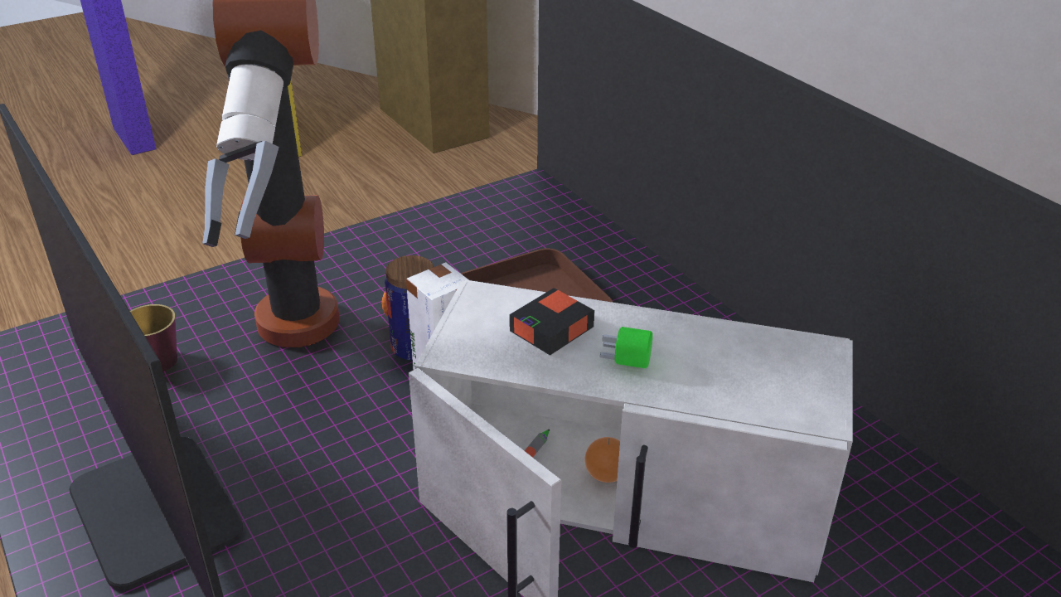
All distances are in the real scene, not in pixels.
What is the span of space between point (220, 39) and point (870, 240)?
2.877ft

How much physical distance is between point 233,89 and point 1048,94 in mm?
3057

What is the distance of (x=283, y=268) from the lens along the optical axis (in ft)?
5.03

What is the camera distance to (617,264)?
70.37 inches

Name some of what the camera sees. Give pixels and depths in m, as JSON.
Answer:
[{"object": "monitor", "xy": [138, 413], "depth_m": 1.048}]

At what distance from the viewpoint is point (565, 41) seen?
1852 millimetres

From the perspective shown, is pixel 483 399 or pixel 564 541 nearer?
pixel 564 541

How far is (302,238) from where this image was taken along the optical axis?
1.49 metres

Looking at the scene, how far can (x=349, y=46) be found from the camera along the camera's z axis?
15.536ft

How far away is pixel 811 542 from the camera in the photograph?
118.5 cm

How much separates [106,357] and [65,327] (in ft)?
1.84

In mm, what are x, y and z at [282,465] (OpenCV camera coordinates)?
(-340, 229, 1382)

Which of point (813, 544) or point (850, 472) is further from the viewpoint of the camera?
point (850, 472)

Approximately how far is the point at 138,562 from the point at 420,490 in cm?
35.3

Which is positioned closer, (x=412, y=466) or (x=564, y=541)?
(x=564, y=541)

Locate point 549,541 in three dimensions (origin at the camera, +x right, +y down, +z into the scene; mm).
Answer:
(20, 265, 1100)

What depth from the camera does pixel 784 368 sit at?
1205 mm

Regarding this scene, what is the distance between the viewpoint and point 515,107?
14.625 feet
